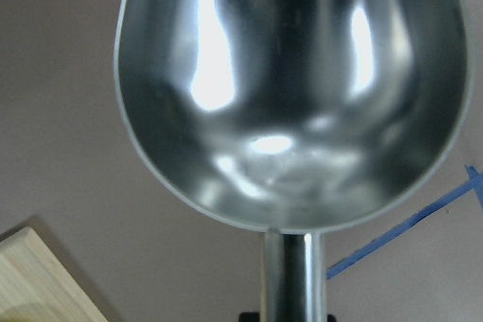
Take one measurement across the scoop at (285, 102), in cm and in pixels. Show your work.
Actual size ≈ 12.4 cm
Edges: (120, 102), (466, 102)
Apparent size = 466 − 120 = 346 px
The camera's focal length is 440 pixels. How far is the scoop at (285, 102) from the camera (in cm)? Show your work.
Distance from the camera = focal length × actual size / apparent size = 440 × 12.4 / 346 = 15.8 cm
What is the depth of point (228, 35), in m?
0.157
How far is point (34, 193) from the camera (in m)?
0.326
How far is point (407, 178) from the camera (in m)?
0.146
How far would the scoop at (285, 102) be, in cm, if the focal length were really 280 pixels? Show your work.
Distance from the camera = focal length × actual size / apparent size = 280 × 12.4 / 346 = 10.0 cm
